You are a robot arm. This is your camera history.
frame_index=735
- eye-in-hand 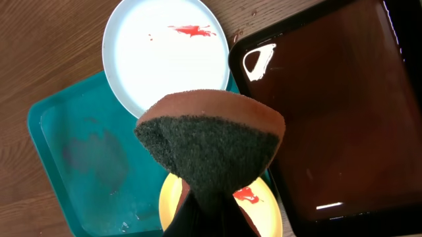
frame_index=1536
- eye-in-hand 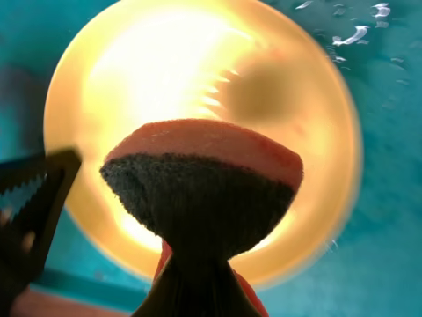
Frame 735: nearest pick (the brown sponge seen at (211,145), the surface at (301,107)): the brown sponge seen at (211,145)
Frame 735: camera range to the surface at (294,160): 28.5 cm
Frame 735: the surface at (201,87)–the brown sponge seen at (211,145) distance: 23.2 cm
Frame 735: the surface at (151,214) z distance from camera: 37.8 cm
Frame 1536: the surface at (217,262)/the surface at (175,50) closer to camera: the surface at (217,262)
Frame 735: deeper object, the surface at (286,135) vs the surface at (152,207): the surface at (152,207)
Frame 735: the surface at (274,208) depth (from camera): 28.3 cm
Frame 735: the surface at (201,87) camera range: 29.8 cm
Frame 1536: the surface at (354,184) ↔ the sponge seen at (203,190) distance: 13.8 cm
